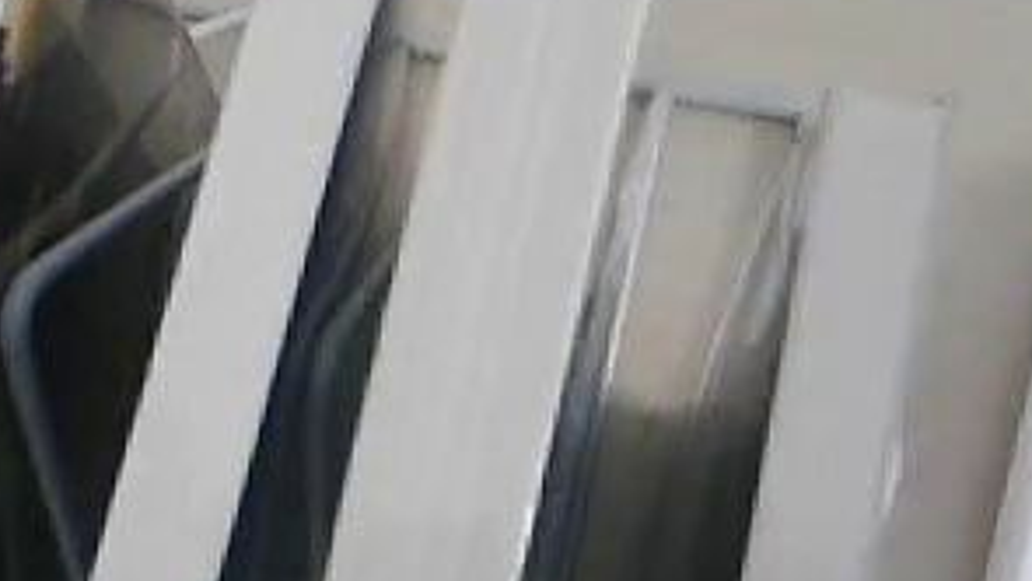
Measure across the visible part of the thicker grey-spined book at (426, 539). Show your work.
Real size ≈ 1.8 cm
Edges: (336, 519), (524, 562)
Apparent size = √((524 - 336)² + (562 - 519)²) = 193 px
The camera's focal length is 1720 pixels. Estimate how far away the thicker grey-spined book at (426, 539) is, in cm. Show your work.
Distance = focal length · real size / apparent size = 1720 · 1.8 / 193 = 16.0 cm
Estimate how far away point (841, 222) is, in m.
0.17
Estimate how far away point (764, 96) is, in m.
0.38
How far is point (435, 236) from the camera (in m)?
0.17
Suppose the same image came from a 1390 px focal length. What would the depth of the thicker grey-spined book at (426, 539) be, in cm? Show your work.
Distance = focal length · real size / apparent size = 1390 · 1.8 / 193 = 13.0 cm
